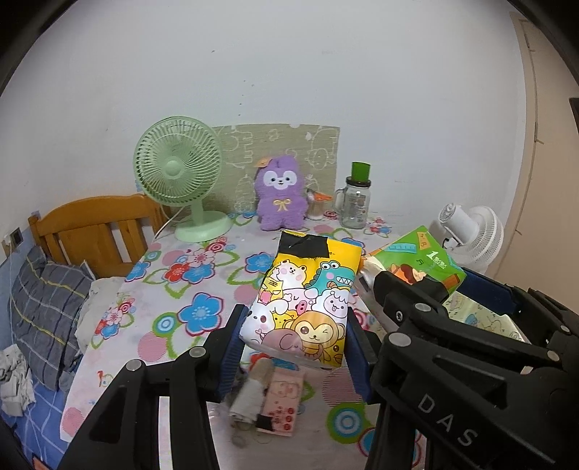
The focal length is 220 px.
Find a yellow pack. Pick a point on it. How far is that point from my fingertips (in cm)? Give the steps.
Where the fingertips would meet: at (291, 310), depth ≈ 13.1 cm
Yellow pack: at (304, 300), depth ≈ 10.7 cm
Forward = object depth - fingertip depth = 10.7 - 13.1 = -2.4 cm
Right of the fingertips ≈ 0.6 cm
Down from the fingertips ≈ -1.1 cm
Distance = √(forward² + right² + down²) = √((-2.4)² + 0.6² + (-1.1)²) = 2.7 cm
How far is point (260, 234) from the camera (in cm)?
58.2
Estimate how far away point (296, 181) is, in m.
0.60
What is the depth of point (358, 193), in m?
0.57
